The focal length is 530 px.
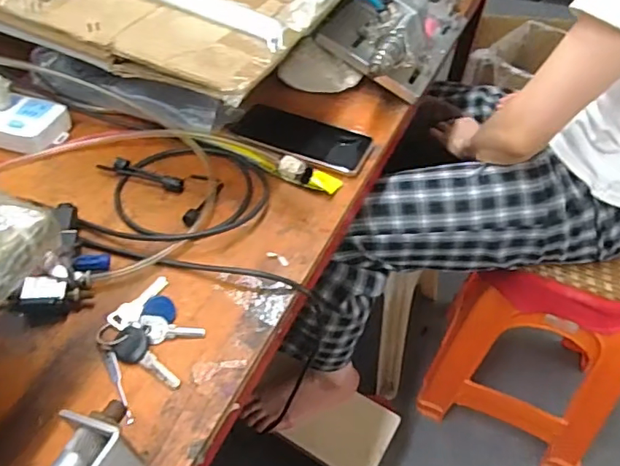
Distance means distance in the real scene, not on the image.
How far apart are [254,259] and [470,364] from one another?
659mm

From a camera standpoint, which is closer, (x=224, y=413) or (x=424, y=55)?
(x=224, y=413)

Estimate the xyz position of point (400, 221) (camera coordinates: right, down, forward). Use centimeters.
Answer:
(11.5, -1.4, 67.3)

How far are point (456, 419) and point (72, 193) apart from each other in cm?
91.8

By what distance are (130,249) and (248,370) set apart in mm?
177

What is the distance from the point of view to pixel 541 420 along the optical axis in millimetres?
1007

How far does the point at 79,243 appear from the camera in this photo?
1.637ft

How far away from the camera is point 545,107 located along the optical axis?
0.606 m

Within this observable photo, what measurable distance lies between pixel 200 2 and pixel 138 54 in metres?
0.107

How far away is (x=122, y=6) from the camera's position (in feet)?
1.879

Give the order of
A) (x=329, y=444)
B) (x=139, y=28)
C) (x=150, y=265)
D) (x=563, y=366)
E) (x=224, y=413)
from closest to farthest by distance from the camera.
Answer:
(x=224, y=413) → (x=150, y=265) → (x=139, y=28) → (x=329, y=444) → (x=563, y=366)

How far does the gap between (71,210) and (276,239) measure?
0.661 ft

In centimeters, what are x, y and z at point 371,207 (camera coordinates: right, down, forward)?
(7.7, -3.2, 66.4)

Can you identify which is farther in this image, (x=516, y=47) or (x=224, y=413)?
(x=516, y=47)

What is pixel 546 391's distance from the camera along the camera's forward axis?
1.198 m

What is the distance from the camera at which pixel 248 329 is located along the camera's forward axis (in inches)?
18.04

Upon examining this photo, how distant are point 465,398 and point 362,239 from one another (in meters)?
0.564

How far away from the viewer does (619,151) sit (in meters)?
0.669

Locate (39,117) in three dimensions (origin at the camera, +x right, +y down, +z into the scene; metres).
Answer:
(-0.309, -0.132, 0.606)

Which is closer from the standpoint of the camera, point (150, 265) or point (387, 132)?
point (150, 265)

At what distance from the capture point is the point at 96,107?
2.094 feet

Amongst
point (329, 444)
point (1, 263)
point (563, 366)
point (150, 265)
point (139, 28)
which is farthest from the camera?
point (563, 366)

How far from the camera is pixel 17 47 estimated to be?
2.194 ft
